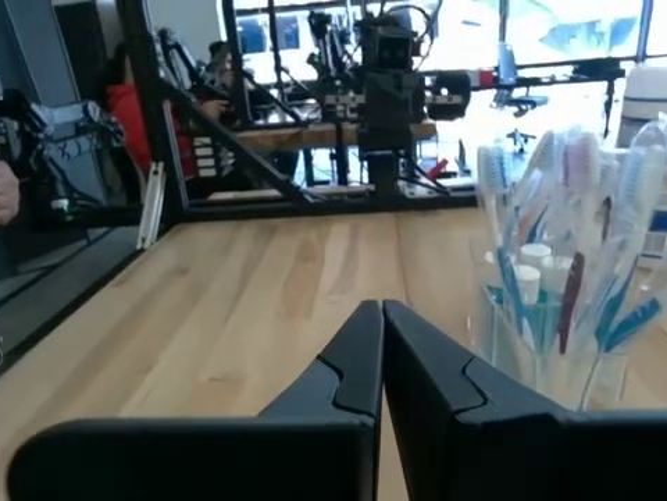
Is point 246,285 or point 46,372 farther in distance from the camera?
point 246,285

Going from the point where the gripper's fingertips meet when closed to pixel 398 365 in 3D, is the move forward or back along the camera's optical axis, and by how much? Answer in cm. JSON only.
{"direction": "back", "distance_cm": 2.4}

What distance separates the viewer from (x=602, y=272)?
235 mm

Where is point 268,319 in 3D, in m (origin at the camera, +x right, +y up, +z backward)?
(-0.065, -0.070, -0.462)

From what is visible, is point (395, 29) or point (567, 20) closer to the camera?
point (395, 29)

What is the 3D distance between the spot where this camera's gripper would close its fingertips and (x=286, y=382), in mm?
279

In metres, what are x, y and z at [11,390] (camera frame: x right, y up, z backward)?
(-0.273, -0.118, -0.387)

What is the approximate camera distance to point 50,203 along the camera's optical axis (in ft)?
2.621

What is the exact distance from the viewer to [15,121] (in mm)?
714

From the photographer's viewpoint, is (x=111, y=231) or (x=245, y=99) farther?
(x=245, y=99)

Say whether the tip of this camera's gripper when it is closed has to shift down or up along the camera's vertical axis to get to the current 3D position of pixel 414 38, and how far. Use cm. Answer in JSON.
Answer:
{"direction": "up", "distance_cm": 28.1}

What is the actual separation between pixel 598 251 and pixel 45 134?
817mm

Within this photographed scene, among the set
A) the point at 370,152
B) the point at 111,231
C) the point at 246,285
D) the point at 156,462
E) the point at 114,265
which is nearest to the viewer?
the point at 156,462

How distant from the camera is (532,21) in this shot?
11.492ft

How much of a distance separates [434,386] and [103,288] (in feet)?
1.914

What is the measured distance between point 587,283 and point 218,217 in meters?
0.640

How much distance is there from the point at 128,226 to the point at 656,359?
78.2 centimetres

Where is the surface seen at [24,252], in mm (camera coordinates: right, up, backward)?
(-1950, -14, -2877)

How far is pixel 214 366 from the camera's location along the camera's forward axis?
396 millimetres

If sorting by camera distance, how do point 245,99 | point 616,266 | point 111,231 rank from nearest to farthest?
1. point 616,266
2. point 111,231
3. point 245,99

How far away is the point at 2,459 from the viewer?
0.314 metres

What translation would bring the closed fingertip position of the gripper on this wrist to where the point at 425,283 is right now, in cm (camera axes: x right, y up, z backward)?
(9.0, -1.9, -39.7)

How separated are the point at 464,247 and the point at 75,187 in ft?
2.314

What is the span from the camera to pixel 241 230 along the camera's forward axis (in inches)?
28.58

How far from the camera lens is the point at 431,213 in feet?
2.381

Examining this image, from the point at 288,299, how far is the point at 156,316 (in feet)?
0.465

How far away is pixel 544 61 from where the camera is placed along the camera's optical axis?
3.573m
